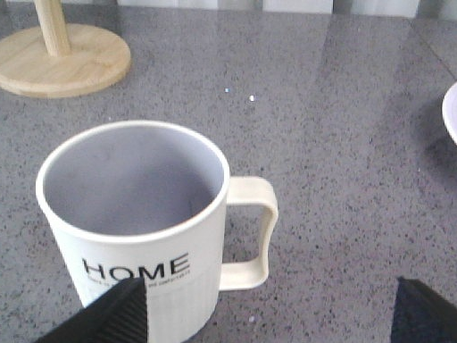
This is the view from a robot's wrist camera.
Q1. How far are the fingers' ends from the cup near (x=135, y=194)? Use metres.
A1. The gap between the jaw tips and the cup is about 0.165 metres.

